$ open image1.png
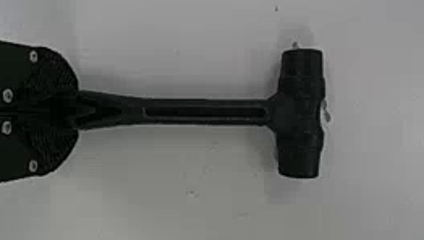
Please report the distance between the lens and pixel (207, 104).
179 millimeters

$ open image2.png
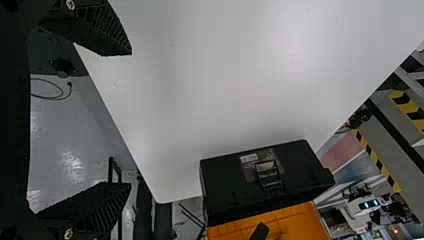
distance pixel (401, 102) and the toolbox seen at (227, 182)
2351 millimeters

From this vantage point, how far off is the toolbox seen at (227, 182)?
559 millimeters

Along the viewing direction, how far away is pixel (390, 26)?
362 millimeters

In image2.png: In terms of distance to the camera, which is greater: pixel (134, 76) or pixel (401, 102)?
pixel (401, 102)

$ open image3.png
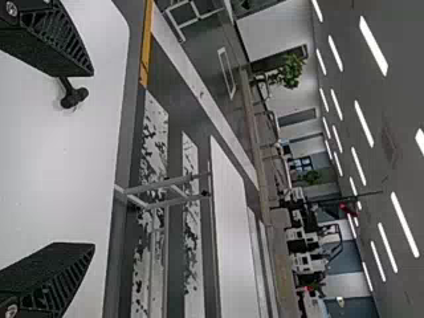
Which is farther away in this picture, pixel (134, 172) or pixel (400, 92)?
pixel (400, 92)

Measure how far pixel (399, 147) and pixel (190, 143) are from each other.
3847 millimeters

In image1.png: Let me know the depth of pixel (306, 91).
181 millimeters

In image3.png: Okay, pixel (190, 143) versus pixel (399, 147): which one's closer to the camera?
pixel (190, 143)

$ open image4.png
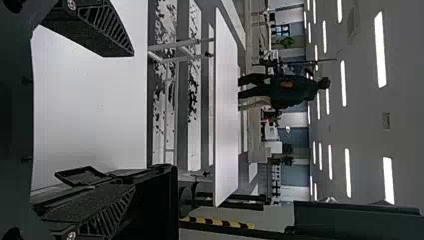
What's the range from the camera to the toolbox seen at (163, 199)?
474 millimeters

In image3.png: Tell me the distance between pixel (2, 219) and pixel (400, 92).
5208 millimeters

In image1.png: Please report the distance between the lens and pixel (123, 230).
195 millimeters

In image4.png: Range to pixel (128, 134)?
546 millimeters

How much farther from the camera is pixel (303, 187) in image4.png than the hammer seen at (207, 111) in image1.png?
10938 millimeters

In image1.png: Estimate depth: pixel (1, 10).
177 millimeters

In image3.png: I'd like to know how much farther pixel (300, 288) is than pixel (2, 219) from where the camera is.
7654 millimeters

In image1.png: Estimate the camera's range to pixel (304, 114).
182 millimeters

